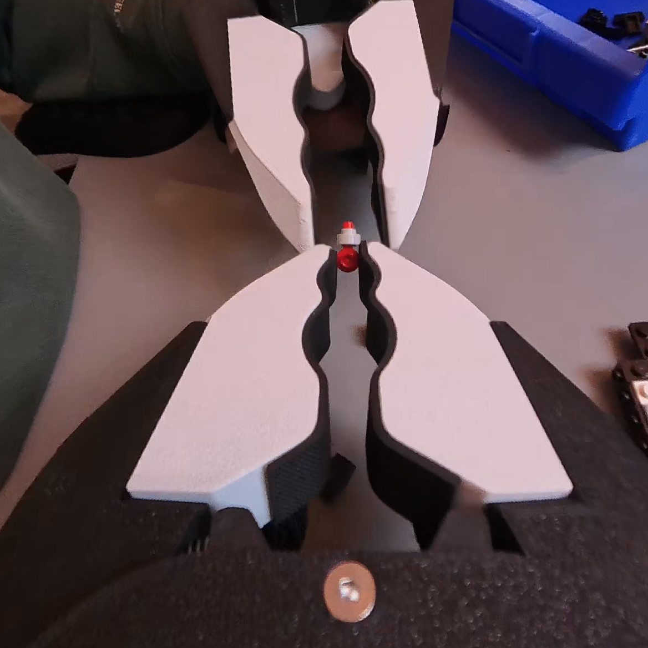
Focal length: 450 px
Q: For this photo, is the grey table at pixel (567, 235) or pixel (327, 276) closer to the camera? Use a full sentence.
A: The nearer to the camera, of the grey table at pixel (567, 235) and pixel (327, 276), is pixel (327, 276).
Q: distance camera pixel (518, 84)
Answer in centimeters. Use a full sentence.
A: Relative to the camera, pixel (518, 84) sits at a depth of 25cm.
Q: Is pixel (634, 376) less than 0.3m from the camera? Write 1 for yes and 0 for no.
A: 1
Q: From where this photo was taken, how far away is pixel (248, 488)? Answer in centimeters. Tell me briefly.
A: The distance from the camera to pixel (248, 488) is 7cm.
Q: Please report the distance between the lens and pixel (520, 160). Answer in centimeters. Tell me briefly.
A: The distance from the camera to pixel (520, 160) is 22cm.
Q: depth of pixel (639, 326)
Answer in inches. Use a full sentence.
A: From where the picture was taken, pixel (639, 326) is about 6in away.
